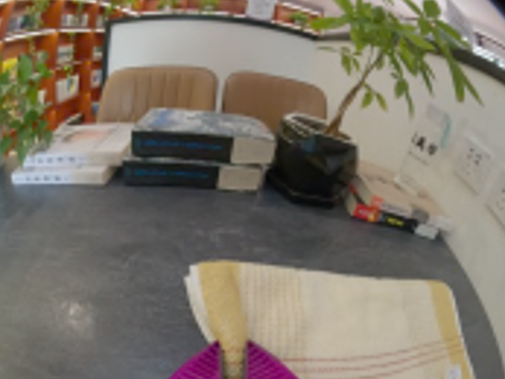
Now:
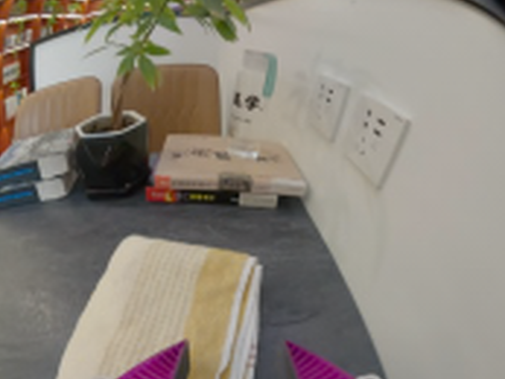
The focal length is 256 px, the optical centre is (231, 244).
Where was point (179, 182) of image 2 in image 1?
[388, 205]
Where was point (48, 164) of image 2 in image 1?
[246, 147]
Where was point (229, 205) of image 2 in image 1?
[409, 232]
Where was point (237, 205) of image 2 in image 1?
[413, 233]
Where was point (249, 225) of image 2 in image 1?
[428, 252]
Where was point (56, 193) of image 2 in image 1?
[245, 185]
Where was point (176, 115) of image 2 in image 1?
hidden
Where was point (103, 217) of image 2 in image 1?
[320, 225]
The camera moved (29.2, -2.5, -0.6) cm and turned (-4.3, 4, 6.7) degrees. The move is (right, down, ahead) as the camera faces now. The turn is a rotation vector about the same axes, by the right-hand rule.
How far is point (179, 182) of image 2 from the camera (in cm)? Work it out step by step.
Same point in image 1: (388, 205)
Lens distortion: too large to triangulate
Depth by eye ~ 36.6 cm
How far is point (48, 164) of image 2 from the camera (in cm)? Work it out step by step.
Same point in image 1: (246, 147)
Lens distortion: too large to triangulate
Depth by eye ~ 33.3 cm
